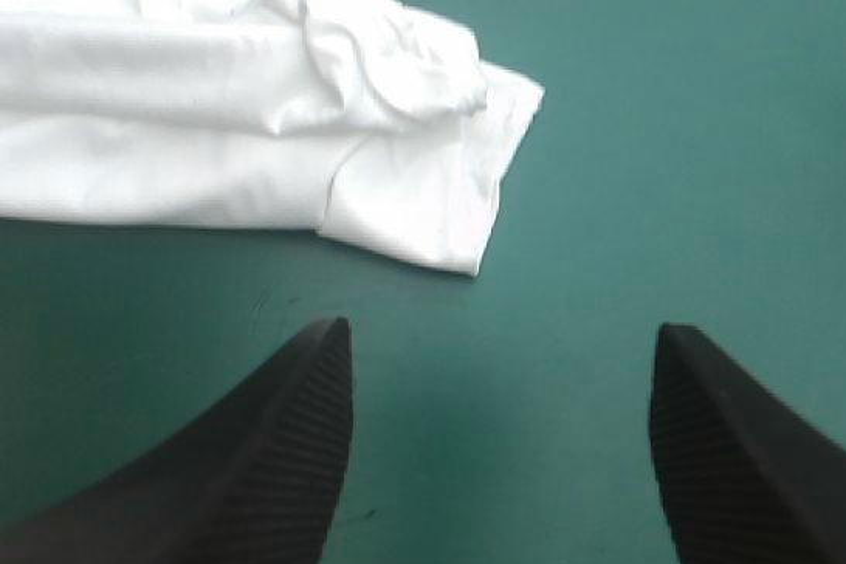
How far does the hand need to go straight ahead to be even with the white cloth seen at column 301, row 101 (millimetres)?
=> 273 millimetres
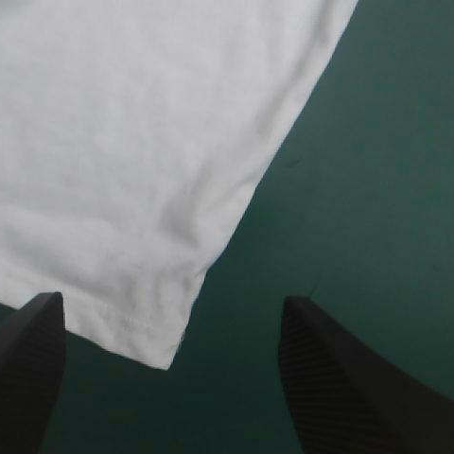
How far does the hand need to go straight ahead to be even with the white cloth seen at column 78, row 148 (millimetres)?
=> 129 millimetres
